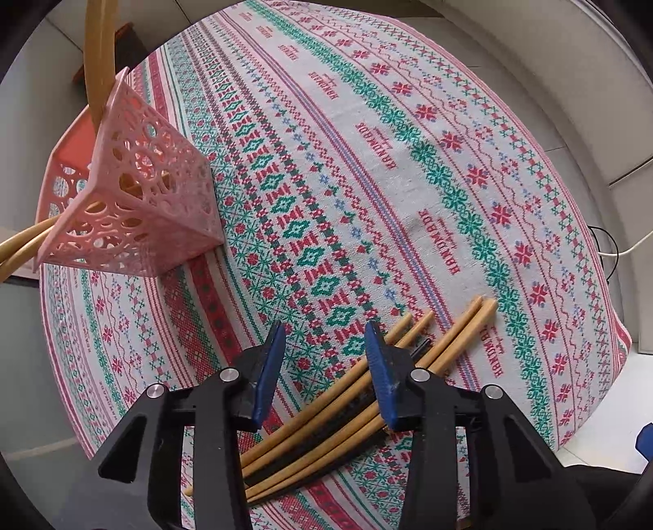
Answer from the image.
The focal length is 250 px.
Please determine whether point (394, 359) is closer to the camera than the loose chopsticks located at (326, 402). Answer yes or no. Answer: Yes
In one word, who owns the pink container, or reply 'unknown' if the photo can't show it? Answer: Unknown
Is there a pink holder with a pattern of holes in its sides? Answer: Yes, there is a pink holder with holes in its sides.
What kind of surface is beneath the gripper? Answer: It is a round surface covered with a patterned cloth in red, green and white.
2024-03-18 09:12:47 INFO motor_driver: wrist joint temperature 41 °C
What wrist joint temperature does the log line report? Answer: The log line reports a wrist joint temperature of 41 °C.
How far is the tablecloth located at (408, 171) located from the loose chopsticks located at (326, 402)? In mm, please. Answer: 139 mm
